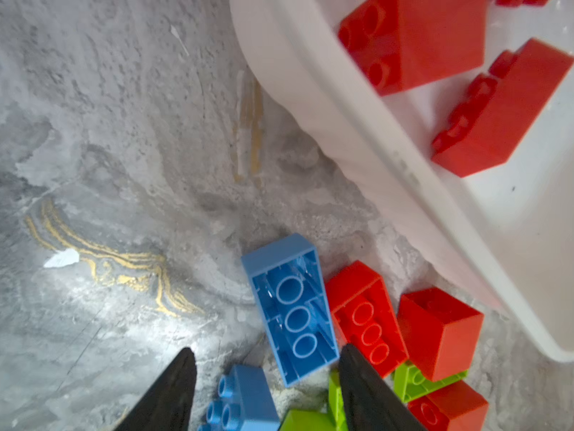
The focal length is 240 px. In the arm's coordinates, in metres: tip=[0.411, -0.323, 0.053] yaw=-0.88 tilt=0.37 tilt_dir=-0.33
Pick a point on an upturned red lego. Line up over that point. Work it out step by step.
Upturned red lego: at (366, 316)
Spot straight below the gripper: (241, 304)
Error right in the picture ≈ 0.063 m
Error up in the picture ≈ -0.007 m
Picture right, in the arm's axes = (cos(yaw), sin(yaw)) = (cos(-0.88), sin(-0.88)) = (0.637, -0.771)
Picture up, in the arm's axes = (-sin(yaw), cos(yaw)) = (0.771, 0.637)
Move = error right × picture right + error up × picture up = 0.063 × (0.637, -0.771) + (-0.007) × (0.771, 0.637) = (0.035, -0.053) m
Goal = tip + move = (0.411, -0.323) + (0.035, -0.053) = (0.446, -0.376) m
Length of the move = √(0.035² + (-0.053)²) = 0.064 m
Lined up before the move (within 0.02 m)? 0.064 ≥ 0.02, so no
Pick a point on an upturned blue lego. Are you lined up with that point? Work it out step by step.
Upturned blue lego: at (288, 309)
Spot straight below the gripper: (241, 304)
Error right in the picture ≈ 0.017 m
Error up in the picture ≈ 0.008 m (as if seen from straight overhead; perspective puts the point's pixel below the landing spot)
Picture right, in the arm's axes = (cos(yaw), sin(yaw)) = (cos(-0.88), sin(-0.88)) = (0.637, -0.771)
Picture up, in the arm's axes = (-sin(yaw), cos(yaw)) = (0.771, 0.637)
Move = error right × picture right + error up × picture up = 0.017 × (0.637, -0.771) + 0.008 × (0.771, 0.637) = (0.017, -0.008) m
Goal = tip + move = (0.411, -0.323) + (0.017, -0.008) = (0.428, -0.331) m
Length of the move = √(0.017² + (-0.008)²) = 0.019 m
Lined up (within 0.02 m)? 0.019 < 0.02, so yes
